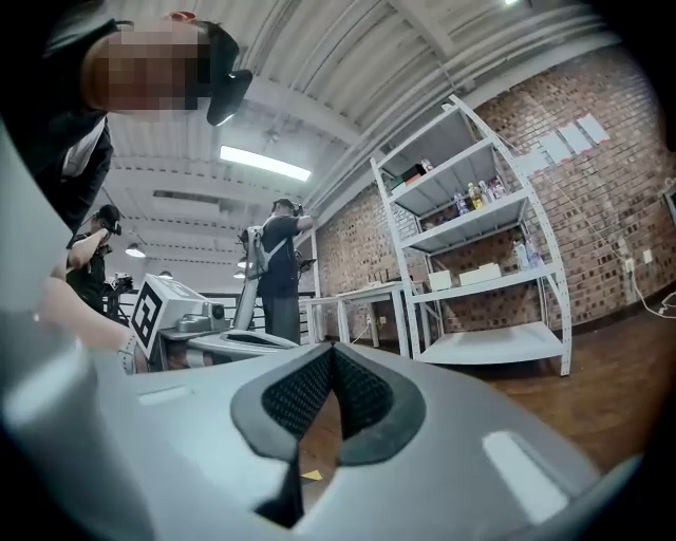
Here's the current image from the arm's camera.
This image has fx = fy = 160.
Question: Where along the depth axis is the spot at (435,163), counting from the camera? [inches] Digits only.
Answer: 50.1

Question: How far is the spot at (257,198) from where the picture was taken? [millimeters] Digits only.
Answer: 2453

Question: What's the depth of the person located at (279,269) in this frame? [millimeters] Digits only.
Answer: 1017

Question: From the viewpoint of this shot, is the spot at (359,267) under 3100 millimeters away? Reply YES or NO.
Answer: YES

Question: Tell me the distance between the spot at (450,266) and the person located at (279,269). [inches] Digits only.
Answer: 58.3

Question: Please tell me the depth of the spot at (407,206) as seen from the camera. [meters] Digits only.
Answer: 1.368

